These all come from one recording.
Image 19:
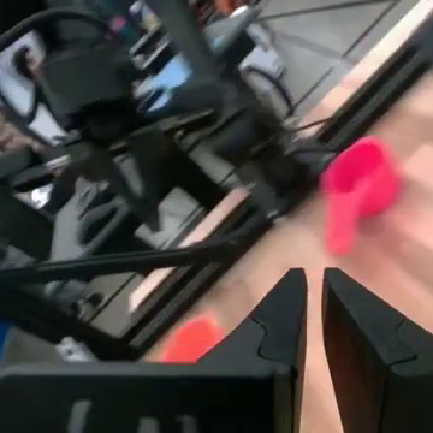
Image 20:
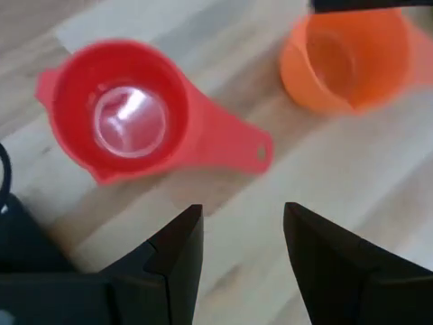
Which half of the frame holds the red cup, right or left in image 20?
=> Left.
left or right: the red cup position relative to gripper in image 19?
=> Right.
